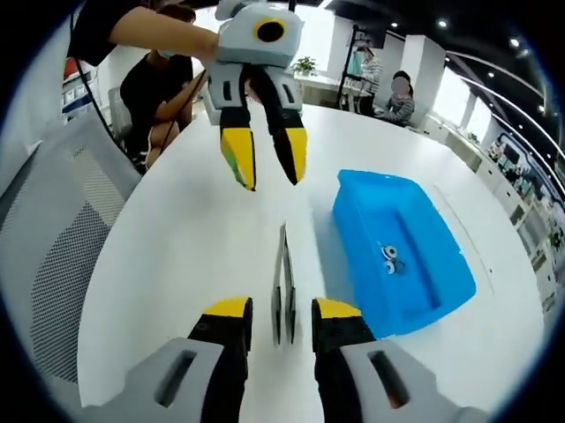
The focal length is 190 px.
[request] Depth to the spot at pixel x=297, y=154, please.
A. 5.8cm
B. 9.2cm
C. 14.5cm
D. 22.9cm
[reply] C
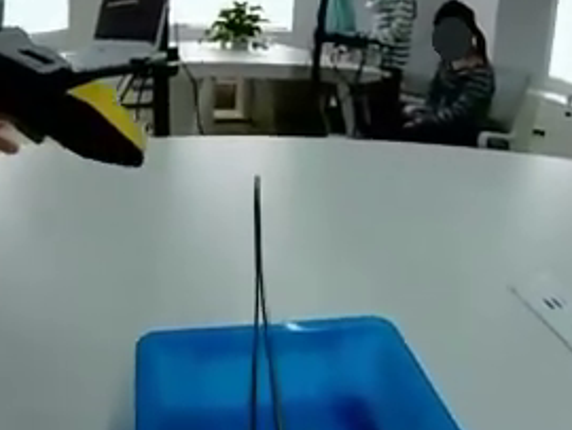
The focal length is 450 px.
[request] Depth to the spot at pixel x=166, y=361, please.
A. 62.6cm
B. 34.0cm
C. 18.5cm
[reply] C
